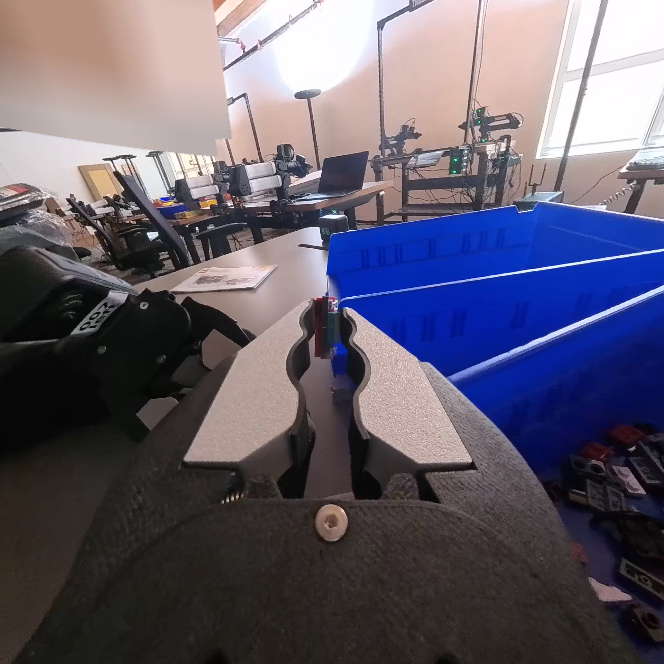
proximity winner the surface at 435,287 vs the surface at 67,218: surface at 435,287
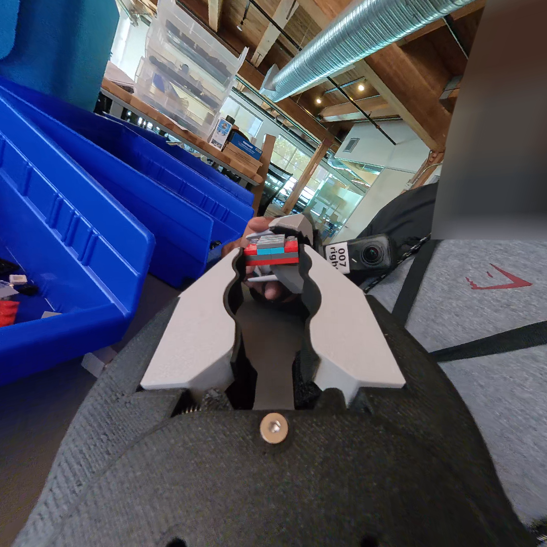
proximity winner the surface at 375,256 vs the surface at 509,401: surface at 509,401
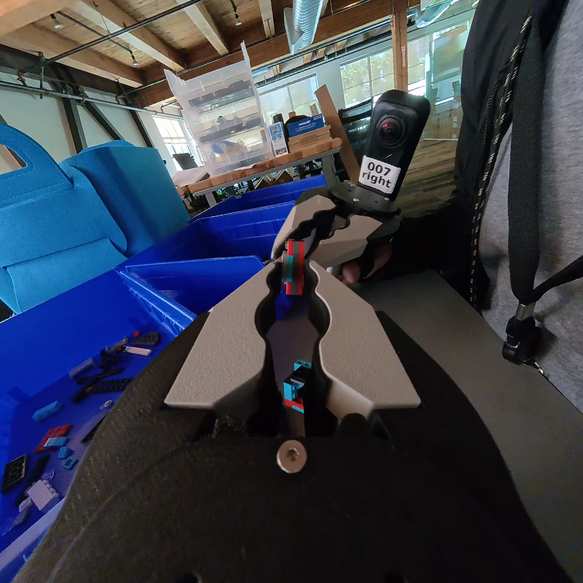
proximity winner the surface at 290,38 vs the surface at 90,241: surface at 90,241
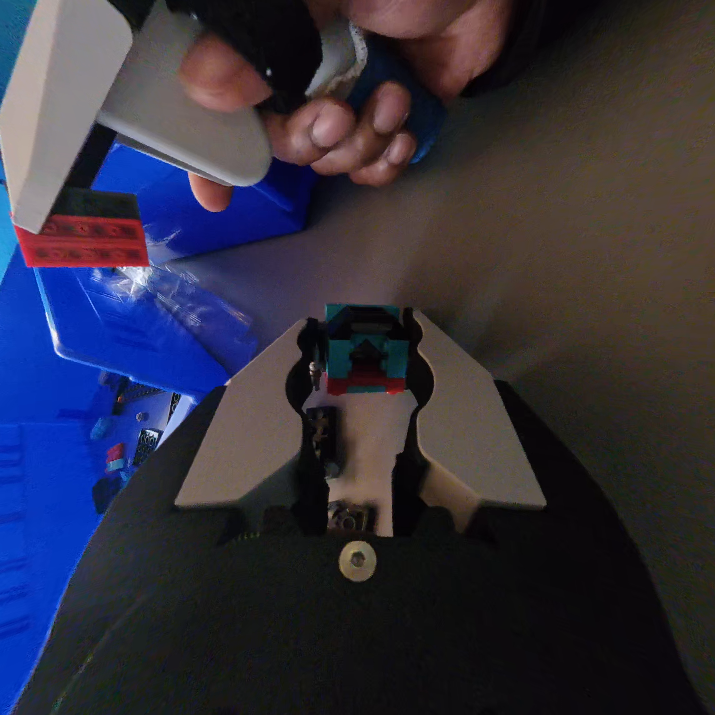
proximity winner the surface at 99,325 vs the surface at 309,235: surface at 99,325
